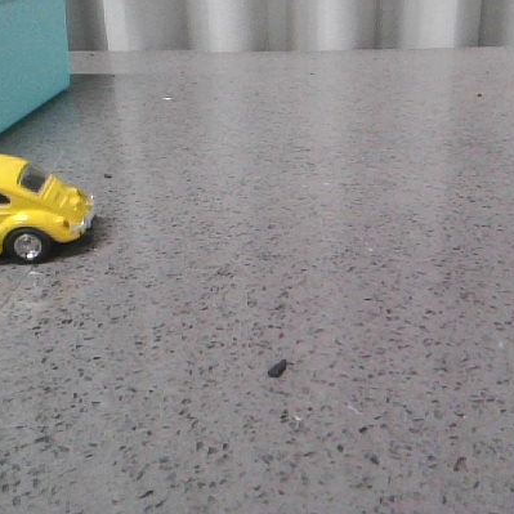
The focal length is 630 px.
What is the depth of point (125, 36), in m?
0.724
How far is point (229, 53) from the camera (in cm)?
72.0
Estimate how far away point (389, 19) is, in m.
0.780
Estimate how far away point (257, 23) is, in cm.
74.6
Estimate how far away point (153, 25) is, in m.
0.743
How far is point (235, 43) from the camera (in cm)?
72.0
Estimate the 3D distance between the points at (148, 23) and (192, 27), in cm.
7.6
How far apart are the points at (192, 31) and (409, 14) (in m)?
0.270
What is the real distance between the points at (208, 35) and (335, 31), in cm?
14.7
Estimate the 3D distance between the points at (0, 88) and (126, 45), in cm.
30.0
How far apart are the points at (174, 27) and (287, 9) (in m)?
0.141
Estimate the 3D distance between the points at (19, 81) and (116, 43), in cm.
27.2
